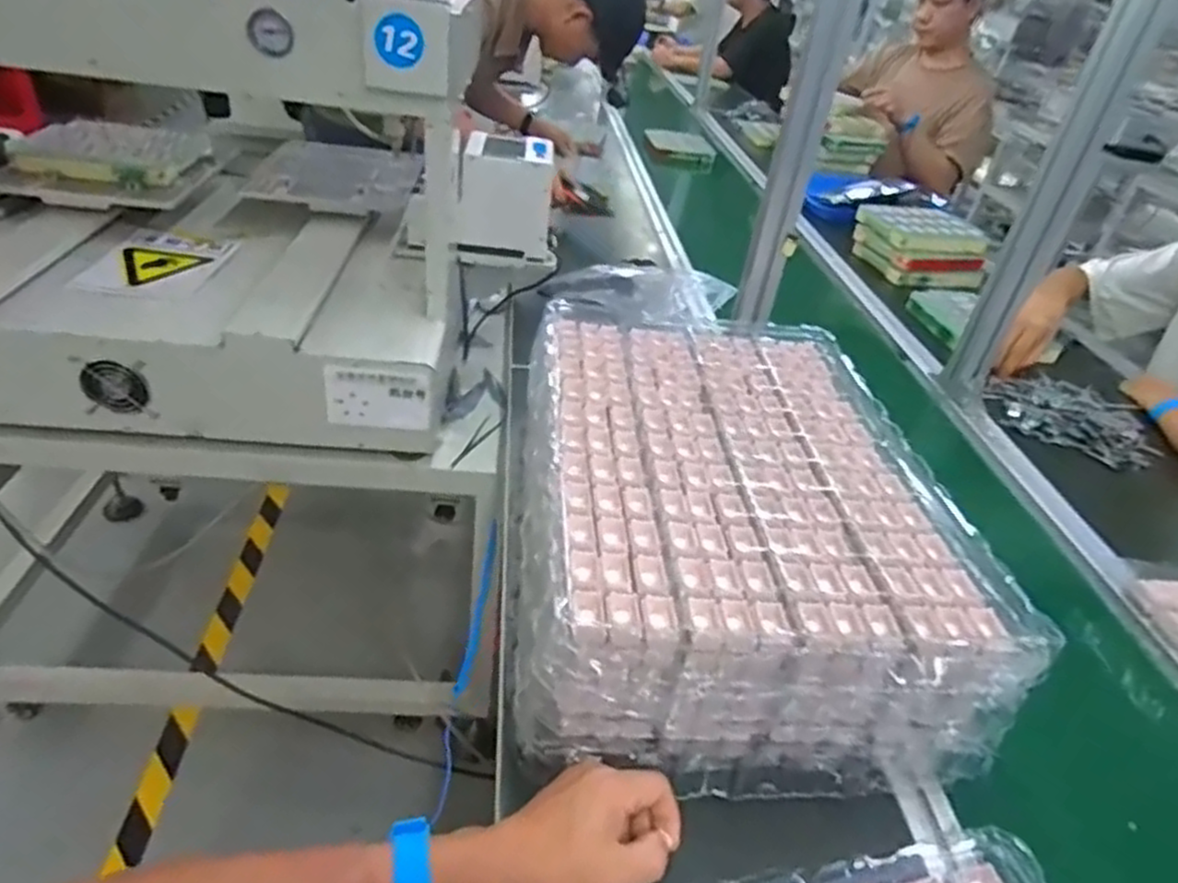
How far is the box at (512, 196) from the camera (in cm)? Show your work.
Endpoints: (503, 135), (503, 260)
Real span ≈ 18.7 cm
Span in pixels = 260 - 135 = 125 px
Focal length ≈ 730 px
Distance from the camera = focal length * real span / span in pixels = 730 * 18.7 / 125 = 109.2 cm
